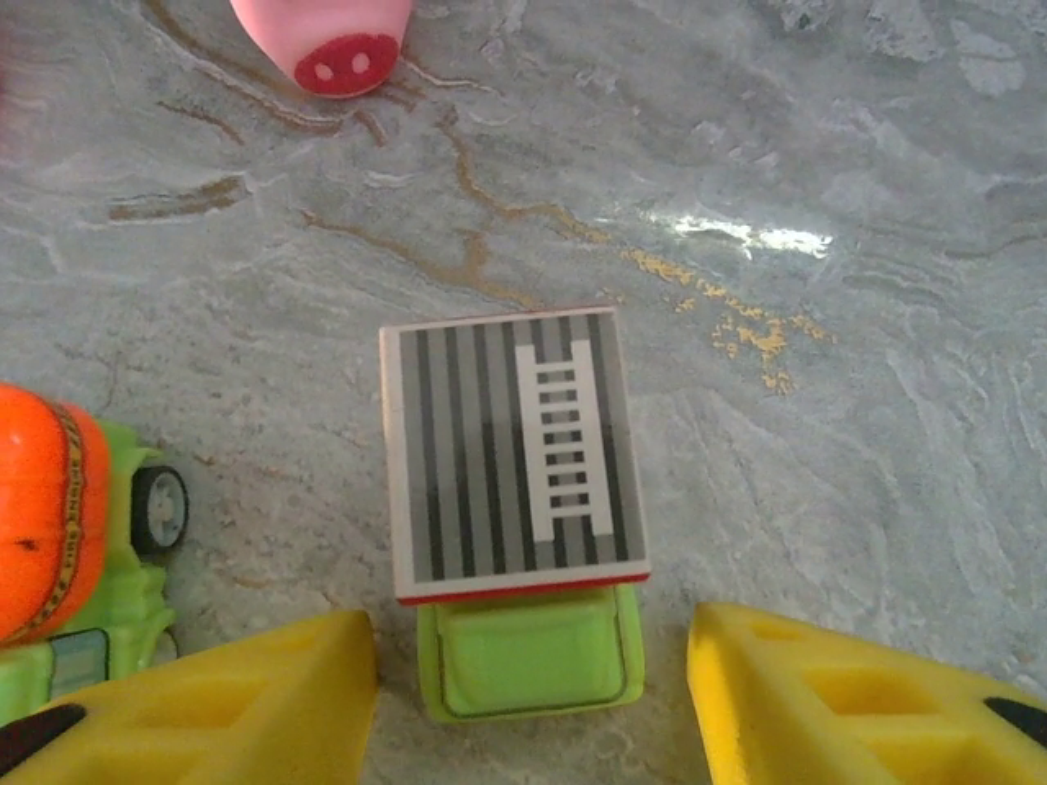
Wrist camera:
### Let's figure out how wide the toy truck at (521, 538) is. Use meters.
0.025 m, roughly.

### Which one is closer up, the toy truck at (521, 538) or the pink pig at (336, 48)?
The toy truck, it seems.

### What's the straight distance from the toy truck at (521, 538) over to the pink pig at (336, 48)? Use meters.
Somewhere around 0.085 m.

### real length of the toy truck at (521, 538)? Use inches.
I make the toy truck at (521, 538) about 1.7 in.

